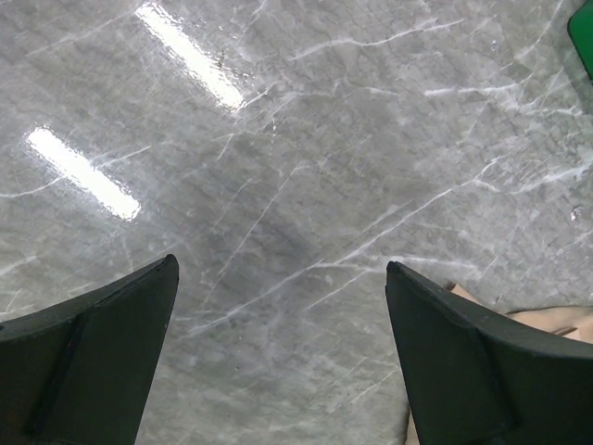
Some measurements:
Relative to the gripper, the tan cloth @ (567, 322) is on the right.
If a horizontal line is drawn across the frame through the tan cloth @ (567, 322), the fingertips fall above it.
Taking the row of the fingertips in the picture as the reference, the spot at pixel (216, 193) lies above it.
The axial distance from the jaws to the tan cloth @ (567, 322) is 7.8 centimeters.
